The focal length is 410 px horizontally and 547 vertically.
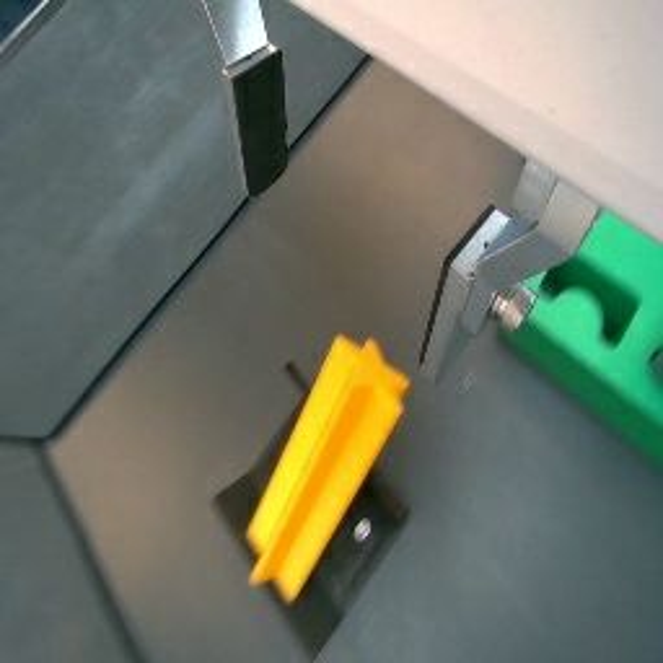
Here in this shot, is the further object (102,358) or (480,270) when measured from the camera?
(102,358)

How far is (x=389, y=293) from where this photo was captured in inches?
15.24

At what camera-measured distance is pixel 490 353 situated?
356mm

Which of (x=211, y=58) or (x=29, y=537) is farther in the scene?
(x=211, y=58)

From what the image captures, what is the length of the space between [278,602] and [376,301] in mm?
212

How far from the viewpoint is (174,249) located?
16.53 inches

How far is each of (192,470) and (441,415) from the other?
9.04 inches

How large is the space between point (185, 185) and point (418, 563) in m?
0.346

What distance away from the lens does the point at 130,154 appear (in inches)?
15.51

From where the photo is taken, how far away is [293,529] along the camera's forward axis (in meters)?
0.282

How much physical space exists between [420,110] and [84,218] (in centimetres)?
35.5

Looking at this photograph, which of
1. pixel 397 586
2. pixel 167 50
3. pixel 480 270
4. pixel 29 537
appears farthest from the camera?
pixel 167 50

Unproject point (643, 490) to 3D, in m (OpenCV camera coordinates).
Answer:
(0.246, 0.092, 0.308)

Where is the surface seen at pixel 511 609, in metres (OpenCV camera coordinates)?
(0.142, 0.158, 0.303)

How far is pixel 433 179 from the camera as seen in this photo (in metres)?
0.411

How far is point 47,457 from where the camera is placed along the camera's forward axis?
406mm

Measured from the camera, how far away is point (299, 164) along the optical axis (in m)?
0.445

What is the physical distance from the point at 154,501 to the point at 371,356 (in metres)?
0.245

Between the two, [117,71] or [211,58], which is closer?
[117,71]

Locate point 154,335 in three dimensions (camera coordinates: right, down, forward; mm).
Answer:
(-177, 3, 421)

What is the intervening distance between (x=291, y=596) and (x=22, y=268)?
0.334 meters

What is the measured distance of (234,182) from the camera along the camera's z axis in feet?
1.414

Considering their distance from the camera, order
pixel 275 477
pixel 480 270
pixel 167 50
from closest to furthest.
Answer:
pixel 480 270, pixel 275 477, pixel 167 50
